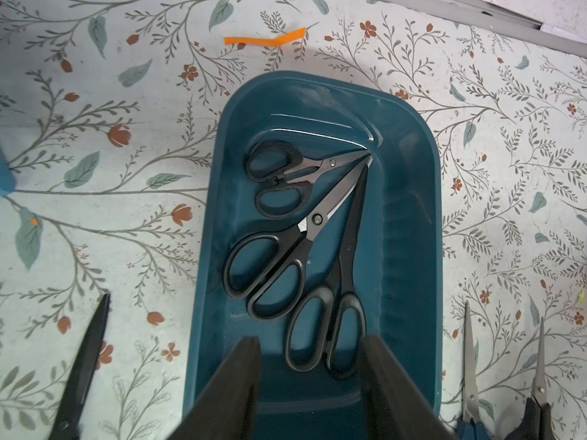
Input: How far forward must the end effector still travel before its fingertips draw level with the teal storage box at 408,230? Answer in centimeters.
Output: 13.4
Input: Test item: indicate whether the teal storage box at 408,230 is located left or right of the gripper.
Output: right
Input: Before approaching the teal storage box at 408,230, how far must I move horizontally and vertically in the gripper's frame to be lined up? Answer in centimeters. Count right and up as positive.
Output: (7.7, -4.1)
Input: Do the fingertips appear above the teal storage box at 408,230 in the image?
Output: no
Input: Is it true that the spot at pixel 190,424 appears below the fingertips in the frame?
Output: yes
